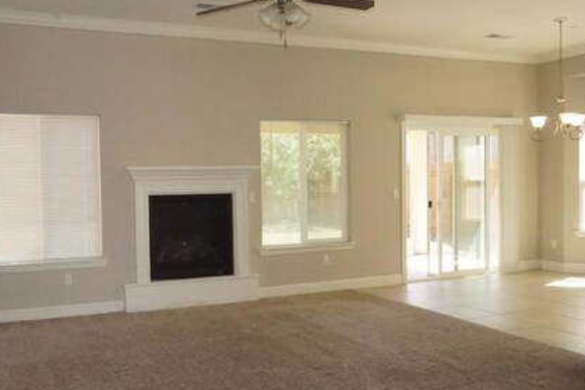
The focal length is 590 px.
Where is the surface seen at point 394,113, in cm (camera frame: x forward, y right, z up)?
(804, 134, 108)

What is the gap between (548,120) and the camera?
30.4 ft

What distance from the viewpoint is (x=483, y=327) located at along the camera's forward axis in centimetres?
569

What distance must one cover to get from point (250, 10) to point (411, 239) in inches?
242

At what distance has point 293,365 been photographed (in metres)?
4.45

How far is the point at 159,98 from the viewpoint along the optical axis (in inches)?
255

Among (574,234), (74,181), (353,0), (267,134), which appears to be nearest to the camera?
(353,0)

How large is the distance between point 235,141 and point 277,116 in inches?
25.3

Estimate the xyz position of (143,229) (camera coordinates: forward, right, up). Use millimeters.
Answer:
(6308, -1627, -380)

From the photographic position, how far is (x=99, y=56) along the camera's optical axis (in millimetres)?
6168

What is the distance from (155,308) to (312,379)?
2.72 meters

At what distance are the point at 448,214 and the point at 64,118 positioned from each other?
557 centimetres

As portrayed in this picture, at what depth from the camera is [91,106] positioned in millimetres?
6114

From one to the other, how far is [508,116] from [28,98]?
22.1 ft

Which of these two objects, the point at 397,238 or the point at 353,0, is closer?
the point at 353,0

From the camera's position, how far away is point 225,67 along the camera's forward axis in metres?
6.88

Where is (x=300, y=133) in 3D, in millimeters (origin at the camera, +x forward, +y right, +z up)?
(7472, 97, 771)

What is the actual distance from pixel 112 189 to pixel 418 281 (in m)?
4.37

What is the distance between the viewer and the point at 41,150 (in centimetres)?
594

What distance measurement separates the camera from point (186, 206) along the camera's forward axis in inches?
263

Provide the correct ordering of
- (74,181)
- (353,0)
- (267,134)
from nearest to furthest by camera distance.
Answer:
(353,0), (74,181), (267,134)

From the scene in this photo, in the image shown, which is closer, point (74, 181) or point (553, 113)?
point (74, 181)
